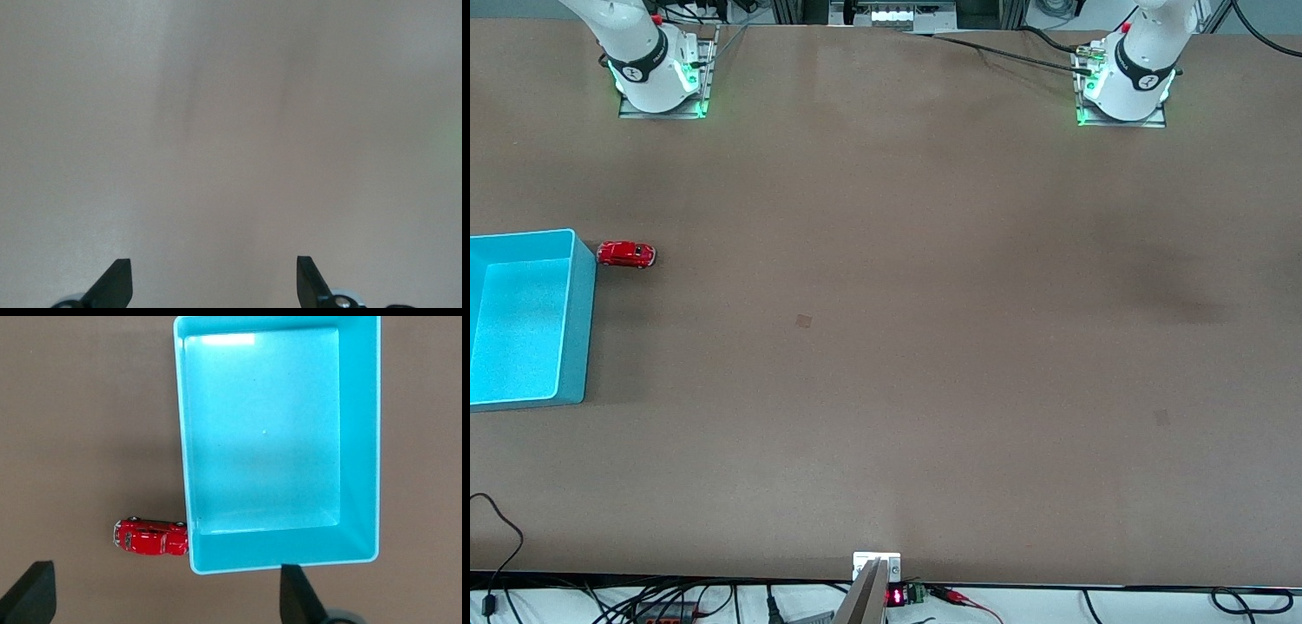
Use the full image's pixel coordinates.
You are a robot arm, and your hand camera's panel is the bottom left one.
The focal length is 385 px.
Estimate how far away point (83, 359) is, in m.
0.54
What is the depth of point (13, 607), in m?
0.12
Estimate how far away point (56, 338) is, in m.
0.54
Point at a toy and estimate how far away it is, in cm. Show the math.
Location: (150, 538)
Edge pixels: (151, 520), (151, 554)
Apparent size = 554 - 520 = 34 px
Actual size: about 4.9 cm
Distance = focal length * actual size / apparent size = 385 * 4.9 / 34 = 55.5 cm
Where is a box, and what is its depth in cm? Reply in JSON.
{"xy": [284, 552], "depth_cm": 51.7}
